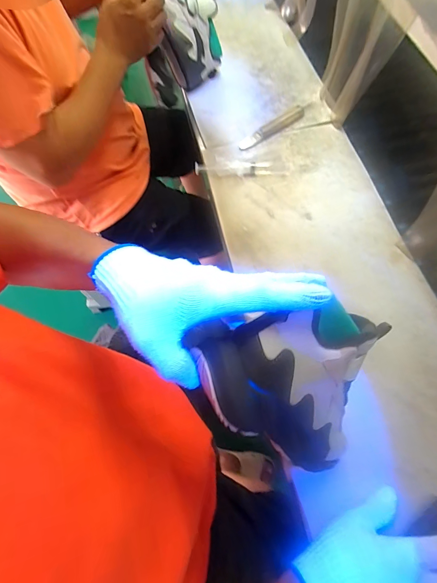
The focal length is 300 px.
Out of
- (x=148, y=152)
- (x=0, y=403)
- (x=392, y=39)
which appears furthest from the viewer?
(x=148, y=152)

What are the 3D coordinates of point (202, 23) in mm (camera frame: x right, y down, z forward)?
(-33, -556, 627)

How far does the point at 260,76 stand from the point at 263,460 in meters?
1.116

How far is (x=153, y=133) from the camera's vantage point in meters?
1.003

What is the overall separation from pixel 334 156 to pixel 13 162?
57.2 cm

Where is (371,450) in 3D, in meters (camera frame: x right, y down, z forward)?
(0.206, 0.214, 0.409)

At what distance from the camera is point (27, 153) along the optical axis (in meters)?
0.471

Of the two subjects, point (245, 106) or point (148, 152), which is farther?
point (148, 152)

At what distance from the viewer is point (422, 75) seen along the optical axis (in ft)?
2.132

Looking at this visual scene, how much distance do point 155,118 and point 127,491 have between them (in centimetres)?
100.9

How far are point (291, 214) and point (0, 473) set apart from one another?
20.72 inches

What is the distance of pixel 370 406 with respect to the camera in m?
0.432

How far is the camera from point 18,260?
1.075 feet

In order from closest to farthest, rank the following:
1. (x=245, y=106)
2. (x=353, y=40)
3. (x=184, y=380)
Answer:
(x=184, y=380)
(x=353, y=40)
(x=245, y=106)

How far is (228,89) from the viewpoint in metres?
0.693

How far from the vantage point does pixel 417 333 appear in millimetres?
460

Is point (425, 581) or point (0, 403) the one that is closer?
point (0, 403)

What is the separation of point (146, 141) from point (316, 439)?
2.530ft

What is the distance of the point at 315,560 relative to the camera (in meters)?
0.326

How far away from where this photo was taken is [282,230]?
0.549 m

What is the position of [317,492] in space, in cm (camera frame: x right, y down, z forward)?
(12.7, 25.9, 38.9)

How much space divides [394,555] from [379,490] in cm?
6.8
